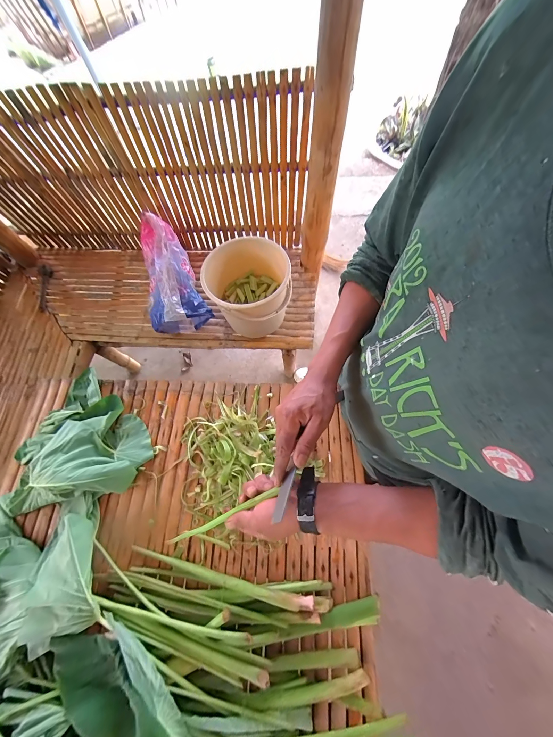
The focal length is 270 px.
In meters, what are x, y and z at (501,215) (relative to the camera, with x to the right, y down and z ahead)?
(0.154, -0.105, 0.185)

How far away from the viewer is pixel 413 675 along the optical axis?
1.066 metres

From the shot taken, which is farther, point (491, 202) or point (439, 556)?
point (439, 556)

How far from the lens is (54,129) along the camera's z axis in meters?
0.919

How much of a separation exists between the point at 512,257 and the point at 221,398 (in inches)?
24.71

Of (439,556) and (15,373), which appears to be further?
(15,373)

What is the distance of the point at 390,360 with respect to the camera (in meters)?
0.322

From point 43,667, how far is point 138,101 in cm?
144.0

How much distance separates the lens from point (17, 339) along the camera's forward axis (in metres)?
1.236

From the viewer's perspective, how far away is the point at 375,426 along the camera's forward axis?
1.309 feet

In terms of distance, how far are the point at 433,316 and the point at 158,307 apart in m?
1.024

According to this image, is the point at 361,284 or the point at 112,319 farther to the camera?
the point at 112,319

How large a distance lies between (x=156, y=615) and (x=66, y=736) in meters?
0.190

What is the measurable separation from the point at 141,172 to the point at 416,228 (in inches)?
47.17

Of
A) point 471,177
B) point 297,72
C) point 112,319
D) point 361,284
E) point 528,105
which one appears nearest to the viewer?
point 528,105

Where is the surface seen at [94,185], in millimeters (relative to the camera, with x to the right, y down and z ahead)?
(-748, -752, 1105)

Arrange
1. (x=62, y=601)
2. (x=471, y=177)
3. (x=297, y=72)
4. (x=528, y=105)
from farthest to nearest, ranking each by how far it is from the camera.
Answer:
(x=297, y=72) > (x=62, y=601) > (x=471, y=177) > (x=528, y=105)

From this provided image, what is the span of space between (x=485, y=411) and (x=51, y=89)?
1.389m

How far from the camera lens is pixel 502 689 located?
1.046 m

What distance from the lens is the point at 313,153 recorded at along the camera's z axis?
0.890 meters

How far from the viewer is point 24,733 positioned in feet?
1.418

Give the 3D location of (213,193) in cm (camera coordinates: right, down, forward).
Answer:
(-26.7, -73.8, 113.4)

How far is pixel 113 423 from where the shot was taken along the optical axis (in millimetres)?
685
